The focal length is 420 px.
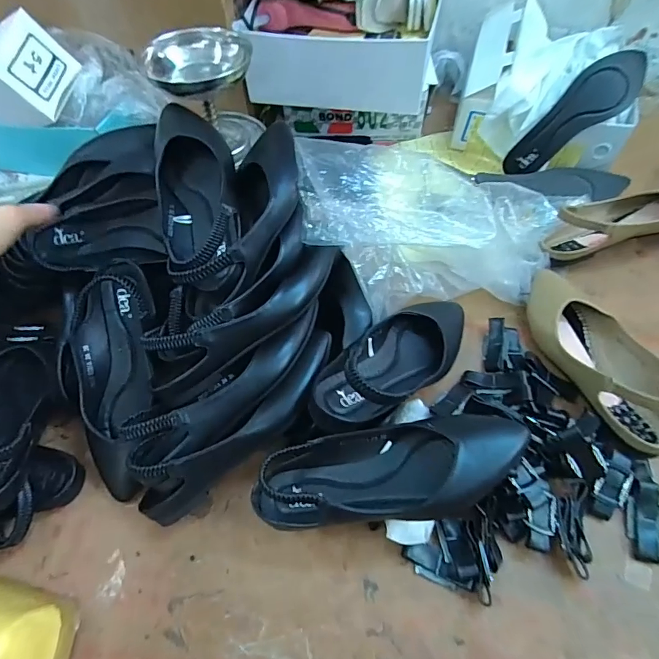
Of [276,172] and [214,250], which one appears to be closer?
[214,250]

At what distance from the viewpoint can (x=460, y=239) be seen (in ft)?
1.420

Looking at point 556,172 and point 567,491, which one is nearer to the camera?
point 567,491

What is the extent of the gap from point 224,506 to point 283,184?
330mm

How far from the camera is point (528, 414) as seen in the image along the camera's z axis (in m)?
0.433

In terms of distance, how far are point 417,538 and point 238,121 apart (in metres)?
0.566

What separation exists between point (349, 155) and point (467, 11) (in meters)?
0.545

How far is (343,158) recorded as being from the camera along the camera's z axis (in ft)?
1.483

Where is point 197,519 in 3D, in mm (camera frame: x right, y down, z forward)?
(-131, 189, 416)

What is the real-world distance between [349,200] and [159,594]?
1.386 feet

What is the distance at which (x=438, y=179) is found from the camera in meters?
0.446

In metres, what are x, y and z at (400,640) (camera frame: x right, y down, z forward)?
(0.060, 0.265, 0.357)

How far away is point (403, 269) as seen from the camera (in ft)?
1.544

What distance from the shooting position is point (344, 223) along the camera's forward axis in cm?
44.4

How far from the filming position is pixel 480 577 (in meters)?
0.362

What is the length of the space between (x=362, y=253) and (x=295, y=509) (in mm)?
263

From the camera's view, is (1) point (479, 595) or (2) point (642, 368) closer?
(1) point (479, 595)

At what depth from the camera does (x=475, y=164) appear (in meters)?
0.716

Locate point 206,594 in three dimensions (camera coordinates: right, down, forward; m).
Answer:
(-0.112, 0.242, 0.382)

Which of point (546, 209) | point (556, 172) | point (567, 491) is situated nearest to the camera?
point (567, 491)

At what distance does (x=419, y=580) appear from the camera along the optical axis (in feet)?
1.238

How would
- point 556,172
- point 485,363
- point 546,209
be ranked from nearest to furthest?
point 485,363 → point 546,209 → point 556,172

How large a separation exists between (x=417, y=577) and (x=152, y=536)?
0.257 meters
